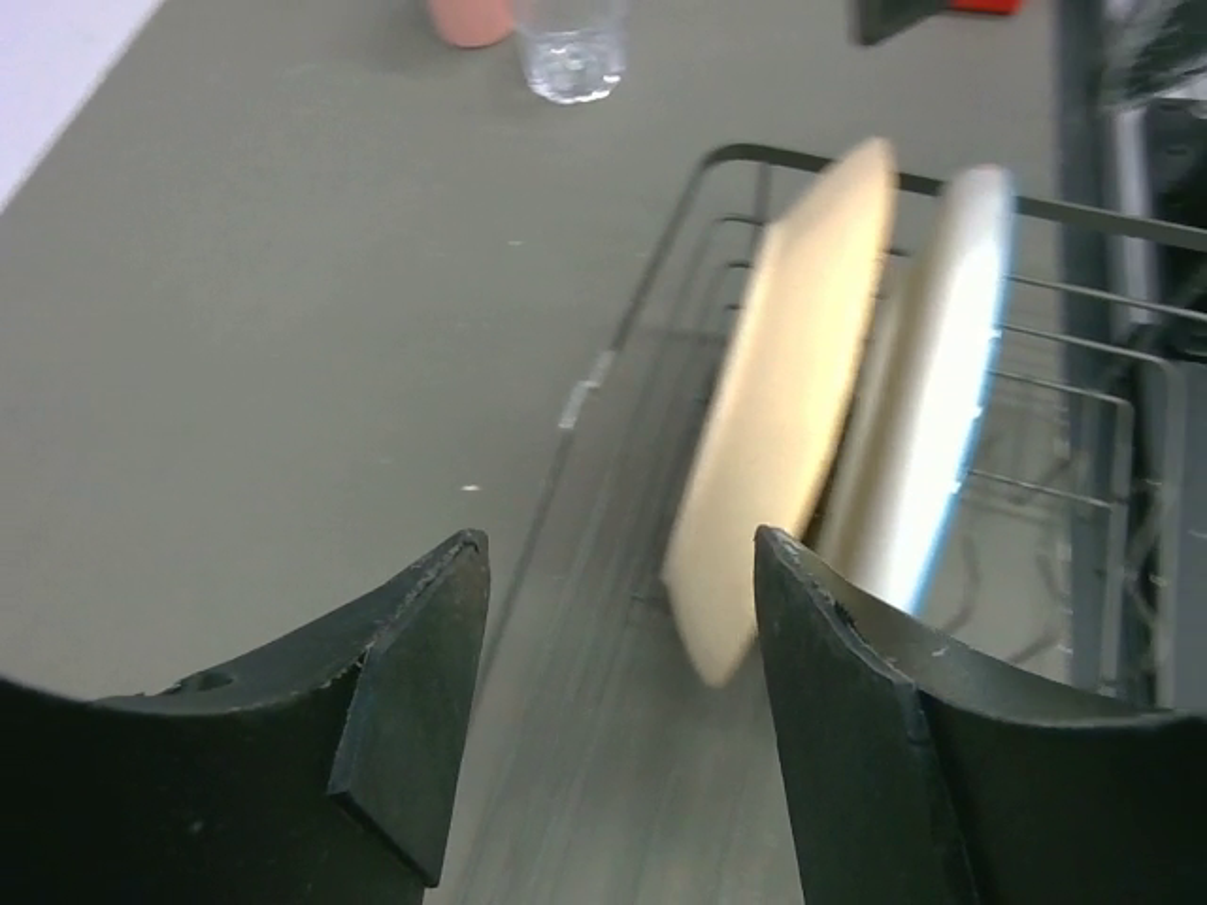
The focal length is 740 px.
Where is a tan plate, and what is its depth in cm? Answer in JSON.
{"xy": [764, 453], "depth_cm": 19.2}
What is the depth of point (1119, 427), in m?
0.380
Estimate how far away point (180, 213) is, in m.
0.497
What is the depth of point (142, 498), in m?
0.403
